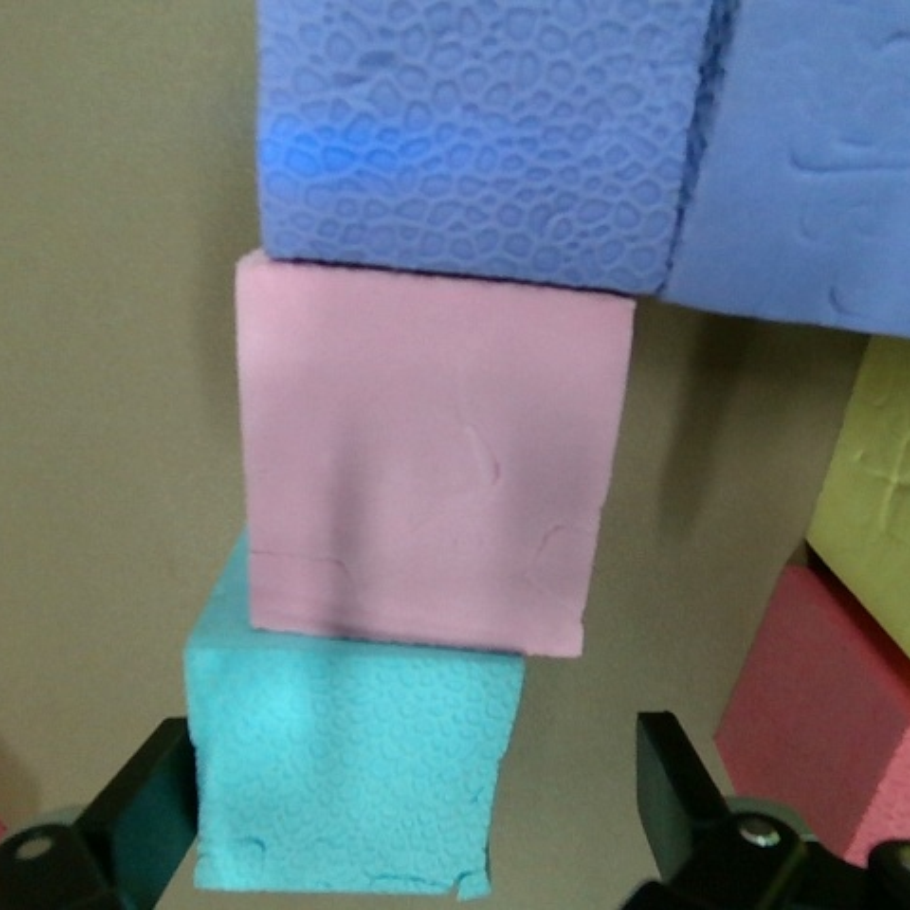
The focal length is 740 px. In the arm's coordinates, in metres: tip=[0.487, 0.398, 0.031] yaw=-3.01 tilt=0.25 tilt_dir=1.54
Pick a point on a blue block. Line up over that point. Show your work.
Blue block: at (349, 757)
Going straight down, the gripper lands at: (422, 725)
Gap right in the image ≈ -0.010 m
Gap up in the image ≈ 0.017 m (measured in the arm's xy plane; from this camera angle, the point appears below the landing spot)
Image right, in the arm's axes = (cos(yaw), sin(yaw)) = (cos(-3.01), sin(-3.01)) = (-0.991, -0.131)
Image up, in the arm's axes = (-sin(yaw), cos(yaw)) = (0.131, -0.991)
Move = gap right * image right + gap up * image up = -0.010 * (-0.991, -0.131) + 0.017 * (0.131, -0.991) = (0.012, -0.016) m
Target = tip + move = (0.487, 0.398) + (0.012, -0.016) = (0.499, 0.382) m
Length of the move = sqrt(0.012^2 + (-0.016)^2) = 0.02000 m
Already lined up (within 0.02 m)? 0.02000 >= 0.02, so no
